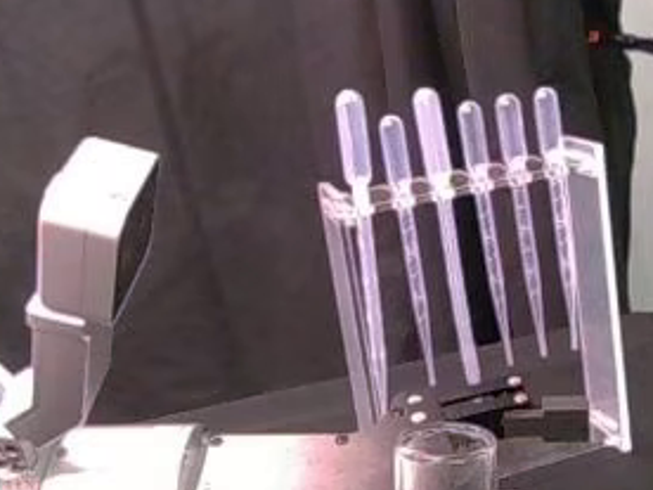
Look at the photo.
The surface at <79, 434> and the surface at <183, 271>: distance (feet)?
3.0 feet
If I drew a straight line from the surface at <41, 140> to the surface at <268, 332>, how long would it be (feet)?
1.3 feet
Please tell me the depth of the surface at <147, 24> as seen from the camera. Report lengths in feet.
3.9 feet
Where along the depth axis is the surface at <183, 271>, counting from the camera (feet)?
4.2 feet
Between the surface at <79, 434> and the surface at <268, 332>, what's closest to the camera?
the surface at <79, 434>
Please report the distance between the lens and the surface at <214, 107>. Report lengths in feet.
4.0 feet
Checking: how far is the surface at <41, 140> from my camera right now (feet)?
4.1 feet
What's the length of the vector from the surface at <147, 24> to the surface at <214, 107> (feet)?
0.4 feet
